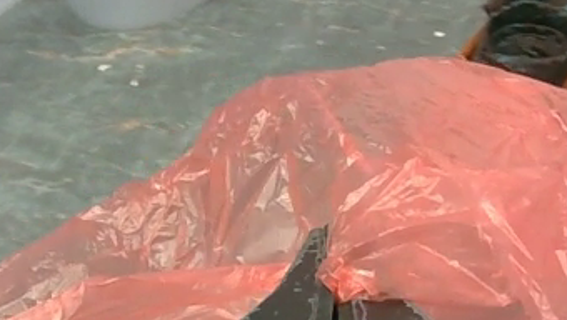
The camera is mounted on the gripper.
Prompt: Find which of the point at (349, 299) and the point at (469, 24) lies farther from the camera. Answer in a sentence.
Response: Checking the point at (349, 299) against the point at (469, 24), the farther from the camera turns out to be the point at (469, 24).

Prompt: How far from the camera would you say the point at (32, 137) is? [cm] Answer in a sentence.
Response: The range from the camera to the point at (32, 137) is 66.6 centimetres.

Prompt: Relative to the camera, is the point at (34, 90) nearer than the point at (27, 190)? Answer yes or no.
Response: No.

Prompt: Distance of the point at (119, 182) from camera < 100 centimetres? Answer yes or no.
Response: Yes.

